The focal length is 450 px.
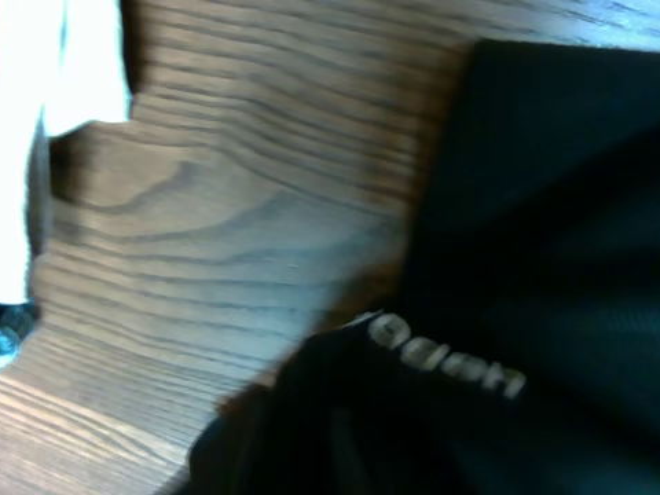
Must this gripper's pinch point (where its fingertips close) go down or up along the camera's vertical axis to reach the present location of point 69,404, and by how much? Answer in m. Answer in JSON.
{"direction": "down", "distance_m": 0.035}

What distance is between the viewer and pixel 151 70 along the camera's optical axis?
121 mm

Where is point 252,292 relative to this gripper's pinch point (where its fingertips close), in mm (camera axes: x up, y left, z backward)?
(19, 18, -49)

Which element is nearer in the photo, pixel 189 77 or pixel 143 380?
pixel 189 77

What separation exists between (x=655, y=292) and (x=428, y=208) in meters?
0.054

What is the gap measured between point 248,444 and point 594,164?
0.301 ft

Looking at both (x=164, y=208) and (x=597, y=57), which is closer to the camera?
(x=597, y=57)

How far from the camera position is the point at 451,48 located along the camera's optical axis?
0.346 feet

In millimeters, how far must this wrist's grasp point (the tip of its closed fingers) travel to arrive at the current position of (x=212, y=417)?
91

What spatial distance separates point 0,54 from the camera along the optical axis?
100mm

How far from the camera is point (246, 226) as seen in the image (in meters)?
0.135

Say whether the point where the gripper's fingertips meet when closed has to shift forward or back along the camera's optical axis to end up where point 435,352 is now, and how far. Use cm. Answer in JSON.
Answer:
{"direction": "forward", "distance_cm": 2.8}

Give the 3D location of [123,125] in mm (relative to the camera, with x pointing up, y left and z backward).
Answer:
(36, 62, -129)

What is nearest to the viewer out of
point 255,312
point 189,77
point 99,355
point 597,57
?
point 597,57

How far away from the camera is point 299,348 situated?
0.485 feet

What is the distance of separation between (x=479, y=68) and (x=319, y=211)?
5.4 cm

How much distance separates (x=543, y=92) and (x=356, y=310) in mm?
76

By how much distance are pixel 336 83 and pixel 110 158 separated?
0.243 feet

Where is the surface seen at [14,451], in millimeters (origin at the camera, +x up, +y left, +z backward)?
(-102, 157, -210)

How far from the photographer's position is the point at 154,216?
139 millimetres

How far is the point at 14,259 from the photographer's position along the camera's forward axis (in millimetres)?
117

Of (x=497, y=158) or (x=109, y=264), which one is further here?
(x=109, y=264)

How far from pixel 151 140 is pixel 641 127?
0.122 metres

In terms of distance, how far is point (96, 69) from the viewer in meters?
0.104

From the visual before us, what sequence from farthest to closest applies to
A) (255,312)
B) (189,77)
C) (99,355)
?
(99,355), (255,312), (189,77)

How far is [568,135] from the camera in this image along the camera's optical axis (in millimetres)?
101

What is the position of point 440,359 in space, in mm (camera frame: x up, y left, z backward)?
(-30, -30, -122)
